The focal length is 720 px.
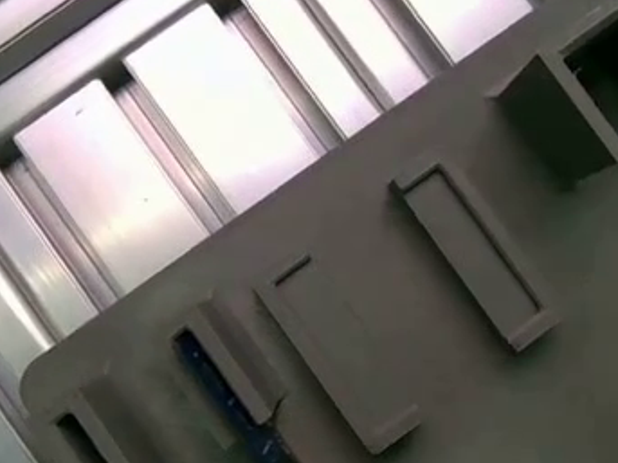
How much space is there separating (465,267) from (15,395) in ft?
0.438

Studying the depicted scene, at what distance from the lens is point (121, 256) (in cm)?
21.0

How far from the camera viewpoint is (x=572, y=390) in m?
0.199

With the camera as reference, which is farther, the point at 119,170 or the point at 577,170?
the point at 119,170

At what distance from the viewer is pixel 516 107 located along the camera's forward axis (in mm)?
198

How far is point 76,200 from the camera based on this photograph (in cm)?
21.2

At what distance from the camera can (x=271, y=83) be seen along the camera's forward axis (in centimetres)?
21.4

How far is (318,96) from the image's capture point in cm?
21.3

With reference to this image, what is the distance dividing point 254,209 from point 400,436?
7.5cm

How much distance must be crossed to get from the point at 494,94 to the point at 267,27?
7.0cm

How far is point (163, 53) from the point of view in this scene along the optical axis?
215 mm

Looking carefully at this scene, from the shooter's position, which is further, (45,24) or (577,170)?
(45,24)

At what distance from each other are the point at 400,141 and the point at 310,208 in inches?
1.27

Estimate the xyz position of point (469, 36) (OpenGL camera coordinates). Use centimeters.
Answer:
(4.8, 5.8, -21.4)

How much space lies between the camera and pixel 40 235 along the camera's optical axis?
211 millimetres

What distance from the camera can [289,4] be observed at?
21.6 cm

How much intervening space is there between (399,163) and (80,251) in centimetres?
9.7

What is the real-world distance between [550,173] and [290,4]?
92mm

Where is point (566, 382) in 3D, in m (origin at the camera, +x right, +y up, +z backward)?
(0.073, -0.043, -0.199)

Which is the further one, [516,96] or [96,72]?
[96,72]

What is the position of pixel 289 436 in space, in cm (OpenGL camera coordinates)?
(-0.5, -5.8, -19.9)
